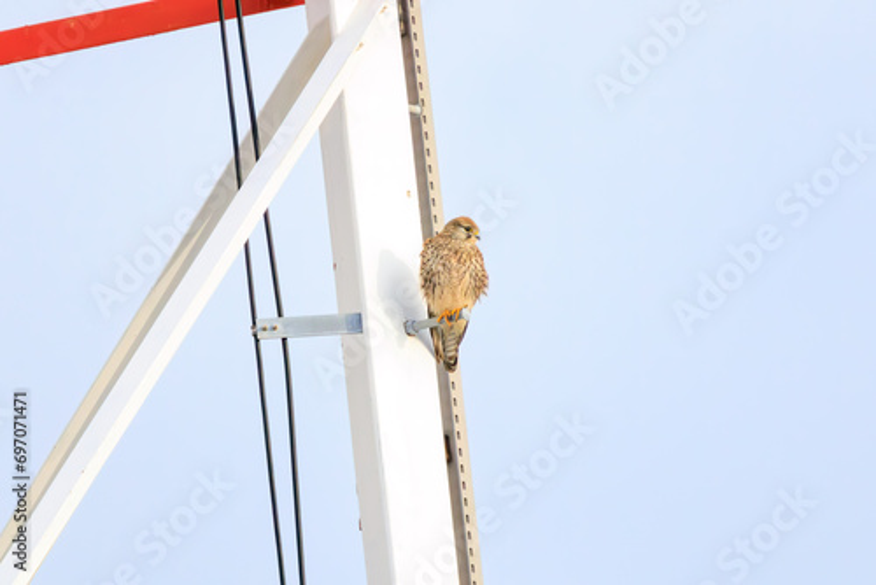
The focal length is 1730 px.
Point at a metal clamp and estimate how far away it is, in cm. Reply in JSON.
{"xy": [307, 326], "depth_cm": 365.4}
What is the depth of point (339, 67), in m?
3.617
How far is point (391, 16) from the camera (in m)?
3.793
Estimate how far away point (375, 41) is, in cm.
375.4
